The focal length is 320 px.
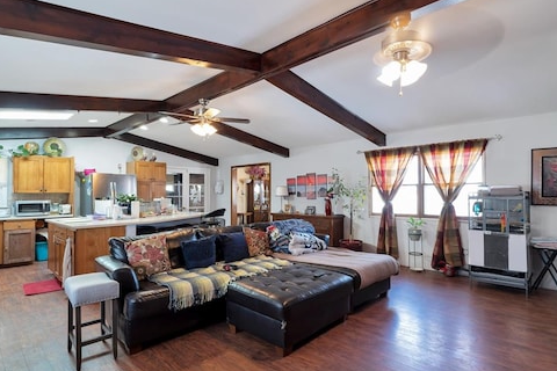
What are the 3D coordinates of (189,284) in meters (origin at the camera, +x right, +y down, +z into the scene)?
(-0.86, 0.96, 3.05)

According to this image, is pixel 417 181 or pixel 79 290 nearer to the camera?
pixel 79 290

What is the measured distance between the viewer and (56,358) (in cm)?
258

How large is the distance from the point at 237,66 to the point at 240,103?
219 cm

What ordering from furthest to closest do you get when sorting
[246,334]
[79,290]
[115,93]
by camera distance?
[115,93], [246,334], [79,290]

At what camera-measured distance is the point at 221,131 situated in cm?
682

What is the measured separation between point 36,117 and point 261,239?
4621 mm

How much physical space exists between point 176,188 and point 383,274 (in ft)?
22.5

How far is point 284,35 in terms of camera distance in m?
3.21

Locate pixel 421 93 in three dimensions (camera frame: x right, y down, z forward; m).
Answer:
(1.96, -1.26, 4.47)

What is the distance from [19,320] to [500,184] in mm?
6454

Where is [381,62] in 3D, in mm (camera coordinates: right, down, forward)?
(877, -1055, 2798)

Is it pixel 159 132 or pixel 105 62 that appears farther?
pixel 159 132

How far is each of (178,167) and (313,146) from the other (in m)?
4.16

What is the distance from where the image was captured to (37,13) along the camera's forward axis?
7.51 feet

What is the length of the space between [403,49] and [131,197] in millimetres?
4568

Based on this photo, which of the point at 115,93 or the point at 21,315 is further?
the point at 115,93

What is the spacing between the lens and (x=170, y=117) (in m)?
5.39

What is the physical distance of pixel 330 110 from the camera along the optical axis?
4.95 metres

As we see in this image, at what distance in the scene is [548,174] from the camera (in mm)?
4483

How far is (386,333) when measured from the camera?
311 centimetres

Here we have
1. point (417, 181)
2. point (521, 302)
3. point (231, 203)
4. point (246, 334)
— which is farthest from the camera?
point (231, 203)

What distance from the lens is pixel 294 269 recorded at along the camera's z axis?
3636mm
